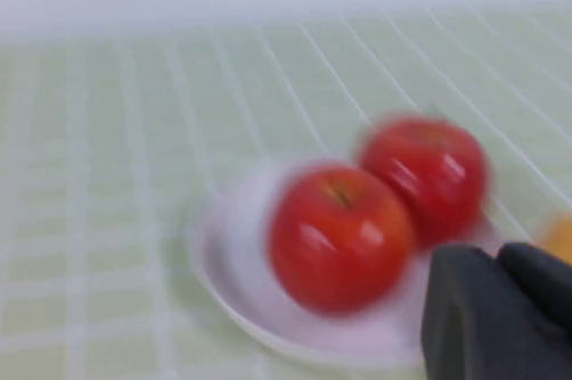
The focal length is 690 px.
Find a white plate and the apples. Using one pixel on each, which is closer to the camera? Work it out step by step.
White plate: at (228, 262), depth ~ 43.6 cm
Apples: at (340, 236), depth ~ 34.7 cm
Depths: 34.7 < 43.6
Closer to the camera: apples
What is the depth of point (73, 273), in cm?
44.5
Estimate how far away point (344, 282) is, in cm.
34.6
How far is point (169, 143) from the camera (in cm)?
58.5
